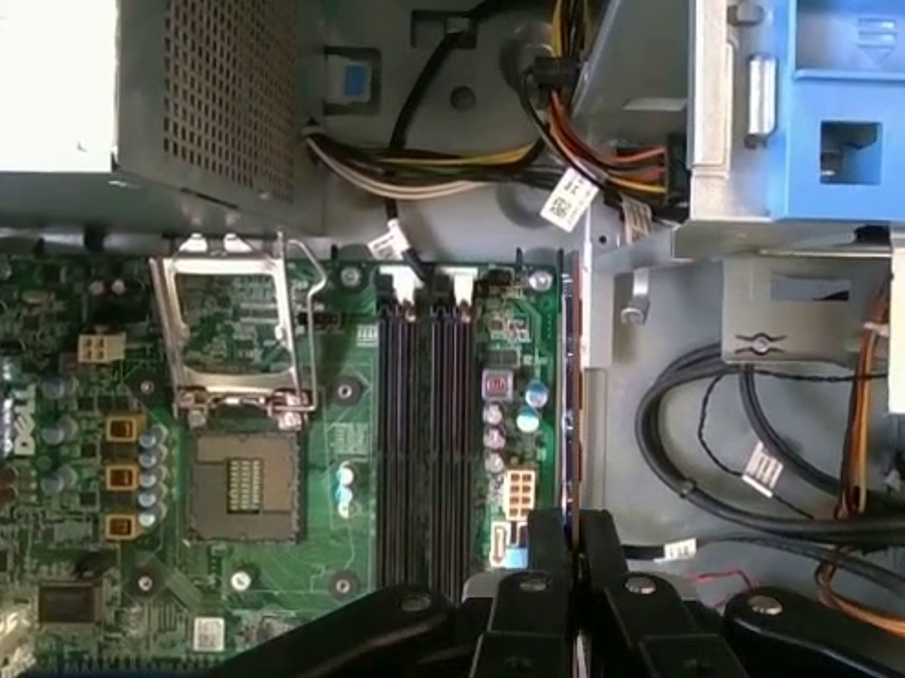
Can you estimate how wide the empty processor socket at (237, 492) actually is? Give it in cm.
Somewhere near 4.1 cm.

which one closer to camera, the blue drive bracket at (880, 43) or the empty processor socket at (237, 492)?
The blue drive bracket, by the look of it.

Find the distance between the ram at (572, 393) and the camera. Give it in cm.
26.7 cm, roughly.

